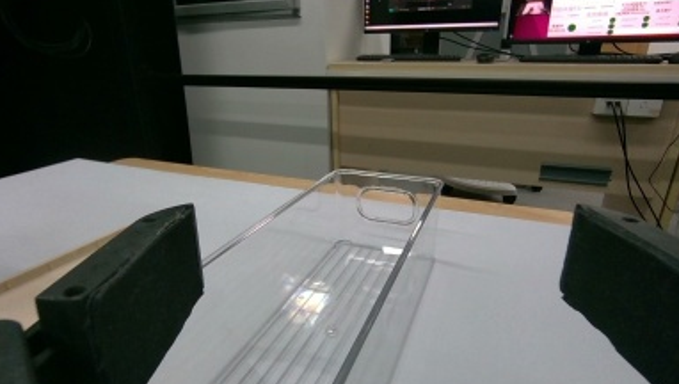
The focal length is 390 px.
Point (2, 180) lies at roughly 58 cm from the camera.
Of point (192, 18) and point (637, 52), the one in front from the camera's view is point (637, 52).
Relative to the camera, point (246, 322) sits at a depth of 25 cm.
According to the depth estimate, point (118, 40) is 143 cm from the camera.
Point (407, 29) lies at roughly 174 cm from the camera.
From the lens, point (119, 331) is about 6 cm away.
